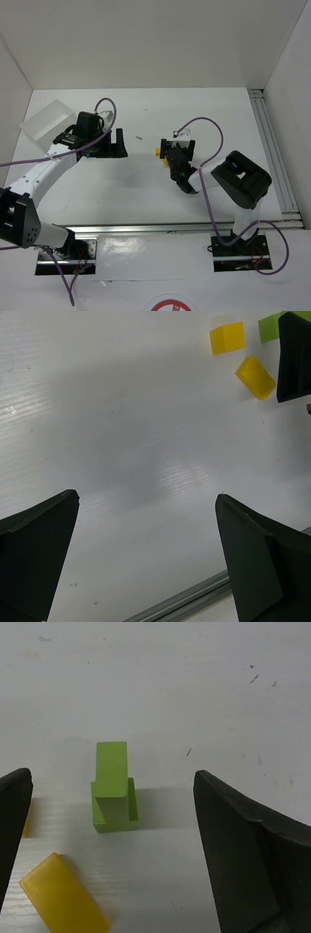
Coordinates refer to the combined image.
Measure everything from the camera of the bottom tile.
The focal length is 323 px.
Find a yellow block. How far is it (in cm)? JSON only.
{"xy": [65, 895], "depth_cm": 17.0}
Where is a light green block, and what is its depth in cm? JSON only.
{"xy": [111, 770], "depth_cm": 13.4}
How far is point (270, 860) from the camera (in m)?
0.073
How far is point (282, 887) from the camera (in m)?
0.067
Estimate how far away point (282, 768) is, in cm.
20.8
